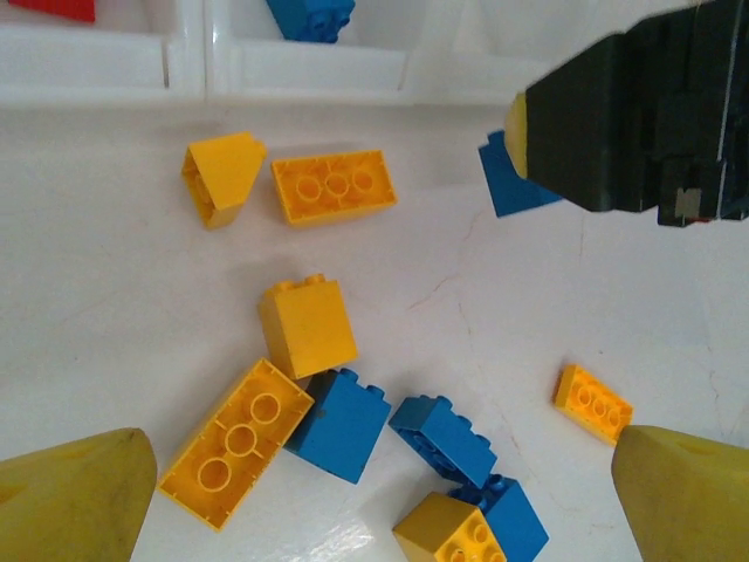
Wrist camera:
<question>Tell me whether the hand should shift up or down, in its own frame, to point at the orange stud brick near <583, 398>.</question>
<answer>down</answer>
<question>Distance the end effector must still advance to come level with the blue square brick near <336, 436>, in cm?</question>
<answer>8.2 centimeters</answer>
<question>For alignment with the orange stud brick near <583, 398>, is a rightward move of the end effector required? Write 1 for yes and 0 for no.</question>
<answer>1</answer>
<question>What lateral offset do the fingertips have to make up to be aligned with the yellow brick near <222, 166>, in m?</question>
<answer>left: 0.069 meters</answer>
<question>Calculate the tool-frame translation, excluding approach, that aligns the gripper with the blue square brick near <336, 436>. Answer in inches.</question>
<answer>left: 0.8 inches, down: 3.0 inches</answer>
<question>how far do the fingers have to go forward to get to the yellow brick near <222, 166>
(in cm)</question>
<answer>13.3 centimeters</answer>
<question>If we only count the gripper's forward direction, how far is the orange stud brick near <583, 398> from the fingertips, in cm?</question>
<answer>17.6 centimeters</answer>
